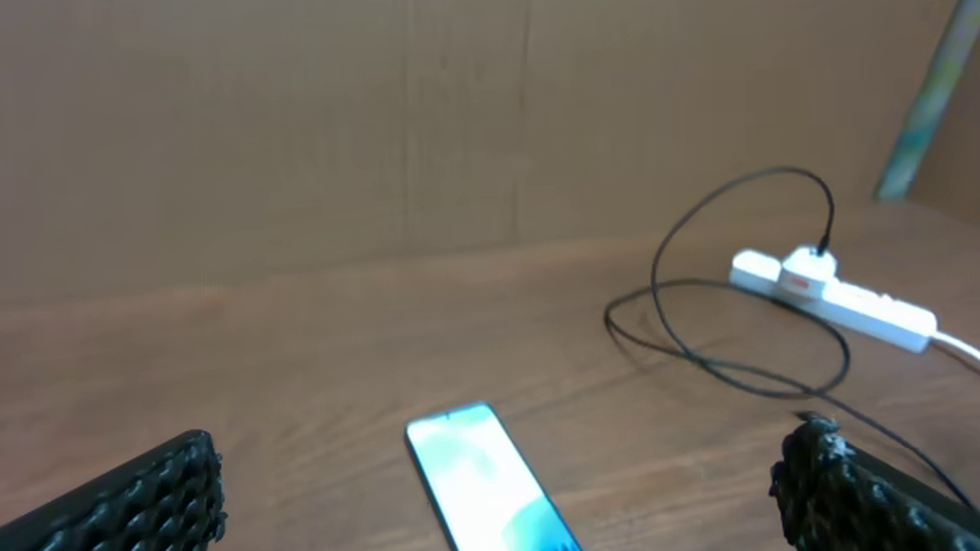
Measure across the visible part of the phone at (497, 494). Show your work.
Actual span ≈ 7.3 cm
Endpoints: (441, 519), (534, 478)
Apparent span = √((534 - 441)² + (519 - 478)²) = 102 px
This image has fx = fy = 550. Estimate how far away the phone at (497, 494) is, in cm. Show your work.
Distance = focal length · actual span / apparent span = 550 · 7.3 / 102 = 39.4 cm
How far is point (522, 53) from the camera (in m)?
0.638
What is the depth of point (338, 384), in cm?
48.9
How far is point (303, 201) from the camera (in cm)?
62.9
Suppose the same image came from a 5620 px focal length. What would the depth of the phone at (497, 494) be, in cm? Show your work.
Distance = focal length · actual span / apparent span = 5620 · 7.3 / 102 = 402.2 cm
